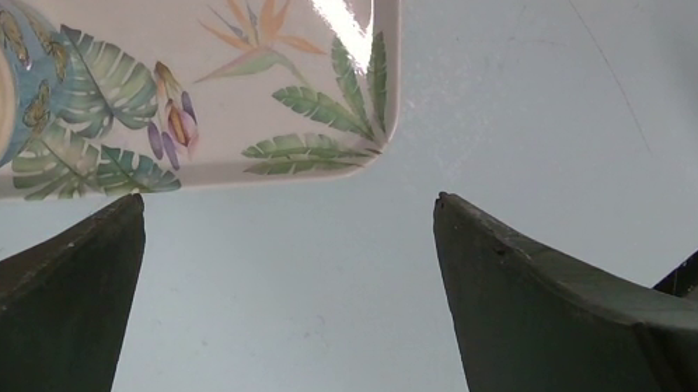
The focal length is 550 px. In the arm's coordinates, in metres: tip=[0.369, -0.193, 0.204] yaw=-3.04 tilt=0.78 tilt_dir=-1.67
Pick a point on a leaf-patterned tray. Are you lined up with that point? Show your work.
Leaf-patterned tray: pixel (223, 0)
Where the gripper would land if lowered straight down: (233, 133)
Offset right in the picture ≈ -0.004 m
Offset up in the picture ≈ 0.078 m
Picture right, in the arm's axes = (cos(yaw), sin(yaw)) = (cos(-3.04), sin(-3.04)) = (-0.995, -0.101)
Picture up, in the arm's axes = (-sin(yaw), cos(yaw)) = (0.101, -0.995)
Move = offset right × picture right + offset up × picture up = -0.004 × (-0.995, -0.101) + 0.078 × (0.101, -0.995) = (0.012, -0.077) m
Goal = tip + move = (0.369, -0.193) + (0.012, -0.077) = (0.381, -0.270) m
Length of the move = √(0.012² + (-0.077)²) = 0.078 m
Lined up (within 0.02 m)? 0.078 ≥ 0.02, so no
